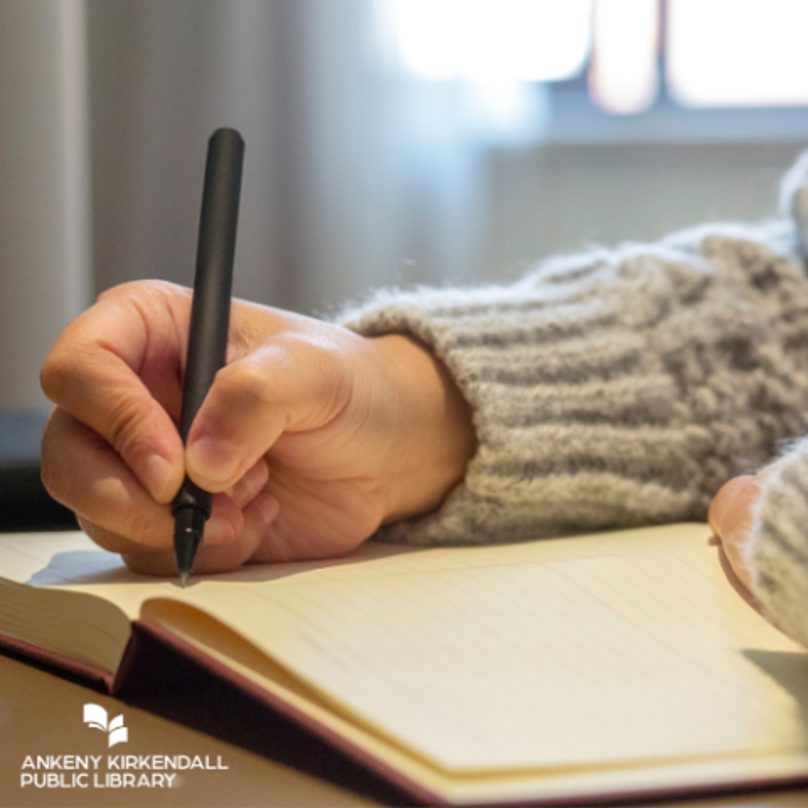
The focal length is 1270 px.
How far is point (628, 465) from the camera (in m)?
0.432
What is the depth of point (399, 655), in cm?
28.0
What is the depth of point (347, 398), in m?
0.378
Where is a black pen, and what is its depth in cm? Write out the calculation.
Pixel: (209, 322)
Endpoints: (182, 584), (229, 130)
Size in the image = √((229 − 182)² + (584 − 130)²) = 456 px
Actual size ≈ 13.4 cm
Distance = focal length × actual size ÷ size in the image = 1270 × 13.4 ÷ 456 = 37.3 cm
